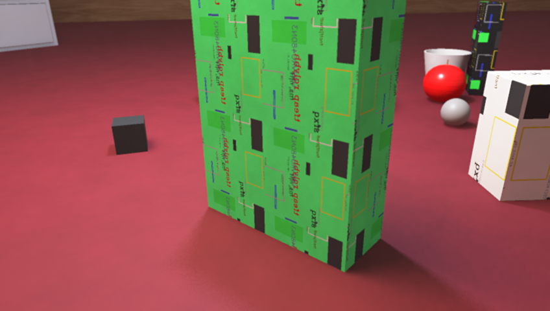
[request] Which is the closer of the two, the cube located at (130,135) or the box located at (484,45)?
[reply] the cube
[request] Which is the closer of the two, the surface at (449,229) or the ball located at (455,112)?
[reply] the surface at (449,229)
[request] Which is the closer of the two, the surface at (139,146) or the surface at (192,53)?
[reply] the surface at (139,146)
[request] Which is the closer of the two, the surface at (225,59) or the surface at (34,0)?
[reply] the surface at (225,59)
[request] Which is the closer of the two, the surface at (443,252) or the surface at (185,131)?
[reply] the surface at (443,252)
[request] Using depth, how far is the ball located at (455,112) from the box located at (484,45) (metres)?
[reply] 0.257 meters
